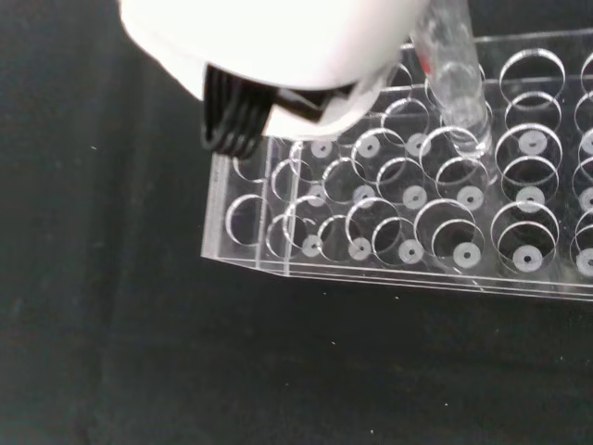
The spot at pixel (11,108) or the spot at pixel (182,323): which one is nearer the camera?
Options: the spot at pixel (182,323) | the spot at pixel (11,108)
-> the spot at pixel (182,323)
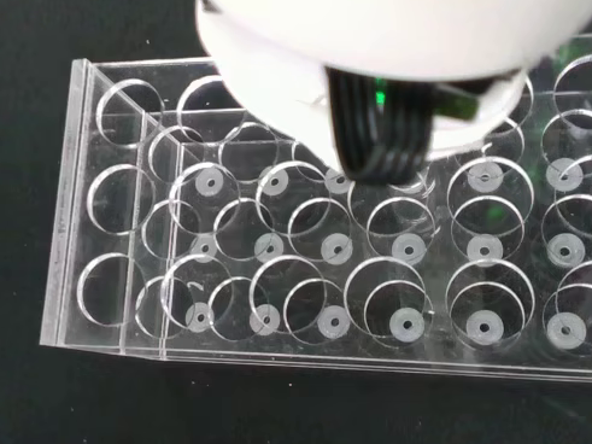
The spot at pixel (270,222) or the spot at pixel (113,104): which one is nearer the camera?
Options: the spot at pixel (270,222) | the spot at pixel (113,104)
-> the spot at pixel (113,104)
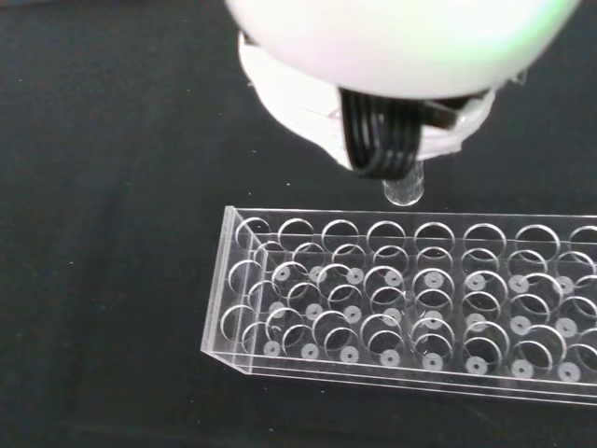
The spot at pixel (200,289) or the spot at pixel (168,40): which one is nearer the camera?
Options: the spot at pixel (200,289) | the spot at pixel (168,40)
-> the spot at pixel (200,289)
